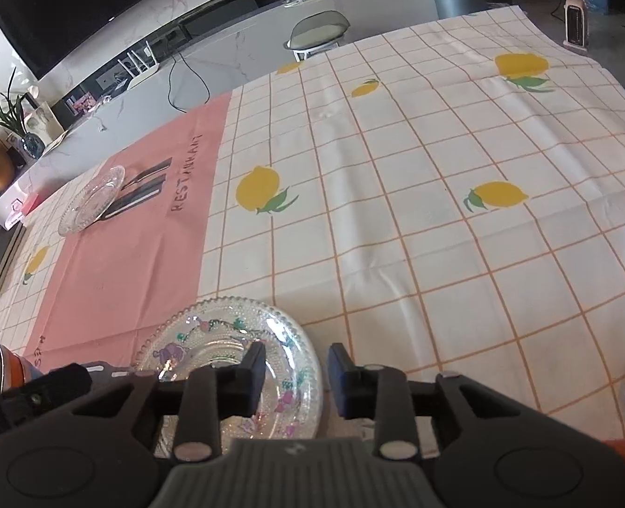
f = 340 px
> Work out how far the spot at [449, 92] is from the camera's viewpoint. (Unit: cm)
32.6 cm.
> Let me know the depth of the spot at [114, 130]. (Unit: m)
1.593 m.
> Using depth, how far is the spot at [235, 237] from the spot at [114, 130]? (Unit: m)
1.760 m.
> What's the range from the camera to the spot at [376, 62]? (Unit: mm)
419 mm.
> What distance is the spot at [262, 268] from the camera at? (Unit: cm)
26.4 cm.
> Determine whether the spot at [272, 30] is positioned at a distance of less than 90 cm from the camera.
No.
